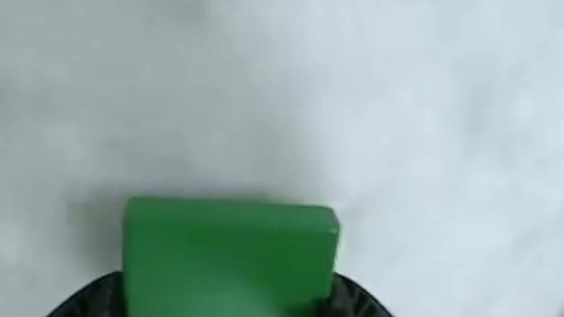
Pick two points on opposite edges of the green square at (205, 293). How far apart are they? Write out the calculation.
Real size ~ 3.6 cm
Endpoints: (124, 290), (324, 299)
Size in the image = sqrt((324 - 124)**2 + (299 - 290)**2) = 200 px
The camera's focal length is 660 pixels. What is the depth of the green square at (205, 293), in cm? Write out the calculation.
Depth = focal length * real size / size in the image = 660 * 3.6 / 200 = 11.9 cm
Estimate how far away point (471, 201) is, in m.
0.125
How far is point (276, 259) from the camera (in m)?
0.114
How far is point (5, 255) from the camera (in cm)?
14.0
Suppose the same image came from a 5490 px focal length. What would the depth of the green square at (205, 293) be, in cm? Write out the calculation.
Depth = focal length * real size / size in the image = 5490 * 3.6 / 200 = 98.8 cm
